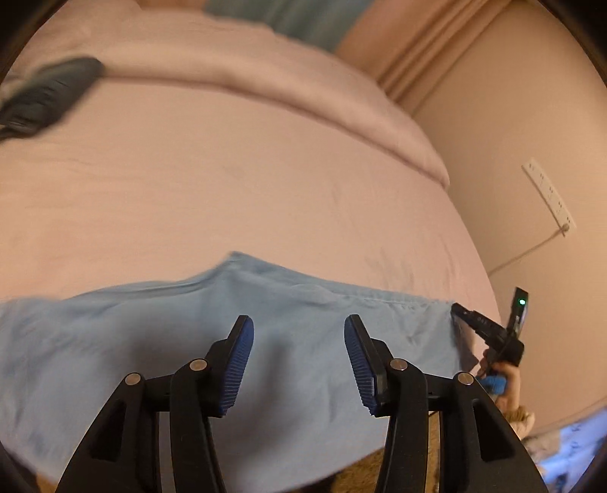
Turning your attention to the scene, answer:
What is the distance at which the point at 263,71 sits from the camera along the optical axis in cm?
41.2

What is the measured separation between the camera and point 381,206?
0.448m

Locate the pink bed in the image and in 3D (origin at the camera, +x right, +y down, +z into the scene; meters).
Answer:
(266, 182), at (-0.052, -0.109, 0.320)

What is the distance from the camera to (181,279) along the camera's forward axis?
0.198m

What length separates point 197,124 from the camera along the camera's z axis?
317 millimetres

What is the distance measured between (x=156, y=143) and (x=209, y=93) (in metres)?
0.226

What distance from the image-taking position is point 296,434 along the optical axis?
170mm

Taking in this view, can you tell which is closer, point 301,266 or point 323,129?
point 301,266

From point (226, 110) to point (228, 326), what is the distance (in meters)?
0.405

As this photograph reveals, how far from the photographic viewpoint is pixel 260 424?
0.163 m

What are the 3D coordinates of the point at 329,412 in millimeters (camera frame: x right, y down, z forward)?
(27, 154, 196)

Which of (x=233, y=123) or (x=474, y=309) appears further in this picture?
(x=474, y=309)

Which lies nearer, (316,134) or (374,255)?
(374,255)

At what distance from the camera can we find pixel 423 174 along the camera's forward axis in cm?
75.4

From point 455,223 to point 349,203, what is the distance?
519 millimetres

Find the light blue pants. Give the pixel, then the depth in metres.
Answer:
[190,341], 0.172 metres

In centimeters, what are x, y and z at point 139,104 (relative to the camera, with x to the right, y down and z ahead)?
(-29.7, -28.1, 27.7)

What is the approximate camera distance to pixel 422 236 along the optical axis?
48.3 cm

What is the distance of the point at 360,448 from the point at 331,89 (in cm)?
74.9
